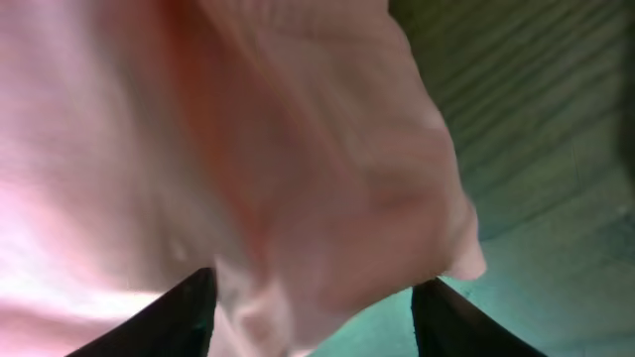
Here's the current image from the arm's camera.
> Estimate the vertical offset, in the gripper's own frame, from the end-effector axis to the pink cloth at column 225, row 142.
39 mm up
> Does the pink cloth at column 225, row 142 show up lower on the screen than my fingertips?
no
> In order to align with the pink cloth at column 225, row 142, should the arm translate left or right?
left
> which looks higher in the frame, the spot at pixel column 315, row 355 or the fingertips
the fingertips
